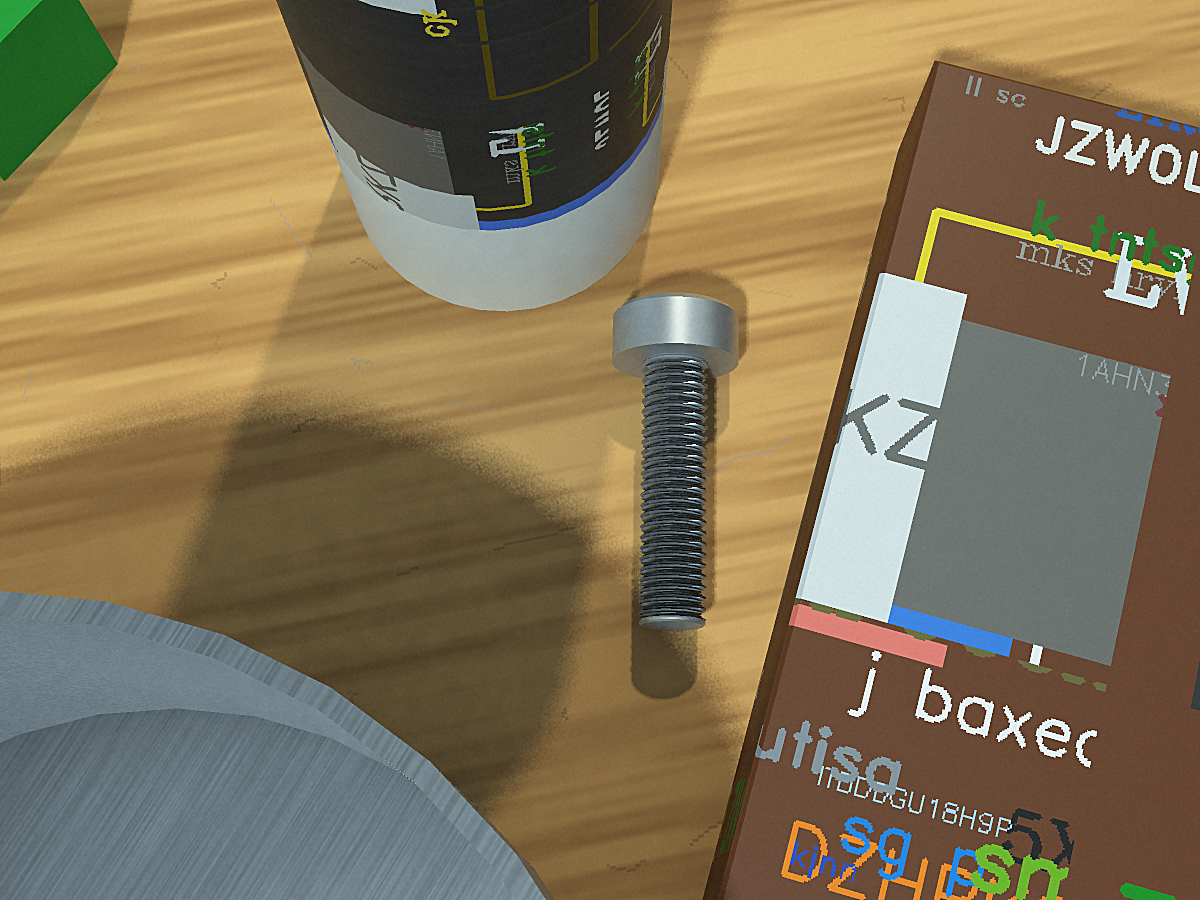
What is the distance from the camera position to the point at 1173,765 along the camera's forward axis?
0.806ft

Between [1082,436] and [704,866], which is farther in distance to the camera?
[704,866]

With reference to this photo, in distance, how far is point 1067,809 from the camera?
0.801 feet

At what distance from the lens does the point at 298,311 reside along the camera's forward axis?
305 millimetres

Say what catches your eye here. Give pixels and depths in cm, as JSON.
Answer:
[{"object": "bolt", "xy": [673, 392], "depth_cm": 28.4}]

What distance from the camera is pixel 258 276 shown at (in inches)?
12.08

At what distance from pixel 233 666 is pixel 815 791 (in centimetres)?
9.6

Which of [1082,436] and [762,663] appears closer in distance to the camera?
[1082,436]

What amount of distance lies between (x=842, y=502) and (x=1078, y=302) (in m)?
0.052

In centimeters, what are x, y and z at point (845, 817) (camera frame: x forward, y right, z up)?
(24.4, 3.7, -5.6)

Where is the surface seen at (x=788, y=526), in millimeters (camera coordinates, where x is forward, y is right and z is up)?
(294, 35, -14)

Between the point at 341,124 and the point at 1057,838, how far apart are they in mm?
154

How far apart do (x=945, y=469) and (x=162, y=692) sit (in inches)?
5.16

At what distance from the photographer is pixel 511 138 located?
234 millimetres

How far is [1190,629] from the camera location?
9.88 inches

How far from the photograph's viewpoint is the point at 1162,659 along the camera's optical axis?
250 mm

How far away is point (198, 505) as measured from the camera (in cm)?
29.6

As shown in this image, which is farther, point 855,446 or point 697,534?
point 697,534
